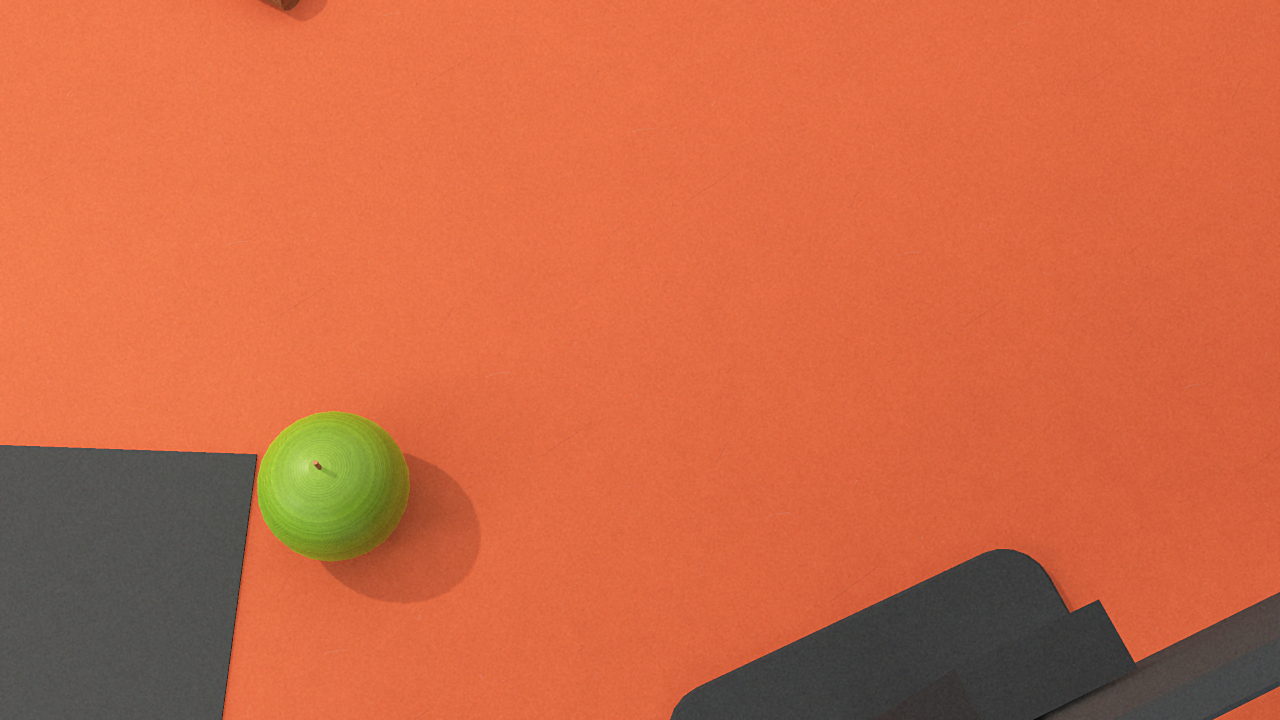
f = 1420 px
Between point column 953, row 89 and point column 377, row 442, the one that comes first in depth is point column 377, row 442.
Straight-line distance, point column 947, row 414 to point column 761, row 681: 0.18 m.
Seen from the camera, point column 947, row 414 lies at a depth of 0.79 m.
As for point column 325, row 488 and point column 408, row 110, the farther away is point column 408, row 110.
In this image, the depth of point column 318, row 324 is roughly 0.81 m.
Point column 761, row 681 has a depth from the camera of 0.73 m.
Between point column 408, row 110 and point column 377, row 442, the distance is 0.23 m.
